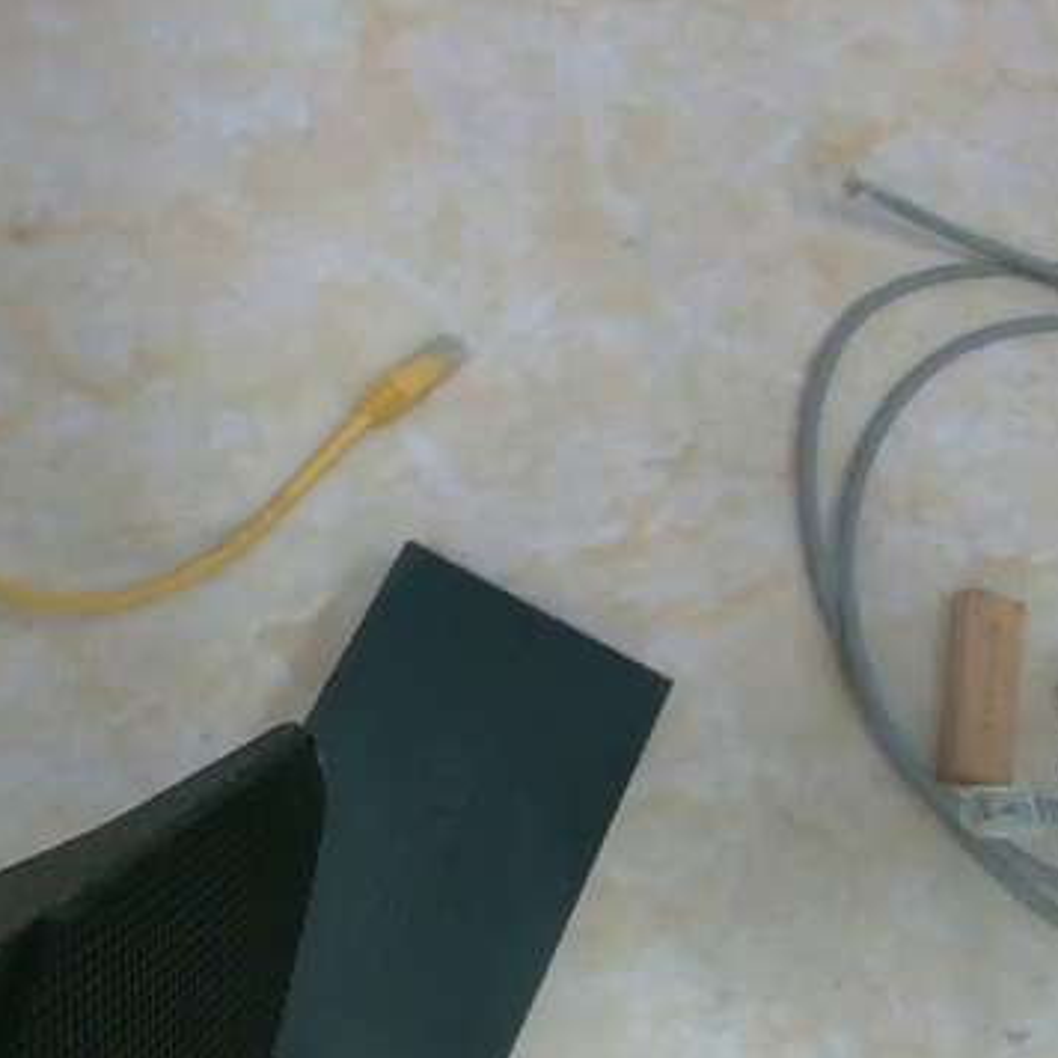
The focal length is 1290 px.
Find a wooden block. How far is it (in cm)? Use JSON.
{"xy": [985, 619], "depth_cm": 50.0}
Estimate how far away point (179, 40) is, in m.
0.465
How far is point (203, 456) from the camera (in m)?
0.425
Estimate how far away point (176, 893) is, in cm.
10.6
